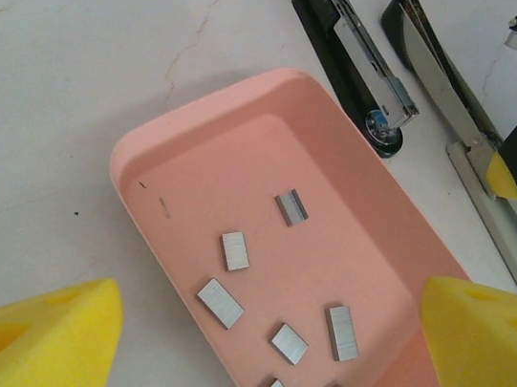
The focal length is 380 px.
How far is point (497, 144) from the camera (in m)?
0.272
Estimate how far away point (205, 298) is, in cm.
18.8
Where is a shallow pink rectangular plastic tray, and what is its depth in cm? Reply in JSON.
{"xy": [164, 142], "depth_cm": 19.9}
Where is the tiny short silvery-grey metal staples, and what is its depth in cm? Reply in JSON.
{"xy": [235, 250], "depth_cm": 20.3}
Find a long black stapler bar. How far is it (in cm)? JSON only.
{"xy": [341, 72], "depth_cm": 28.3}
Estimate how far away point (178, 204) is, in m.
0.208
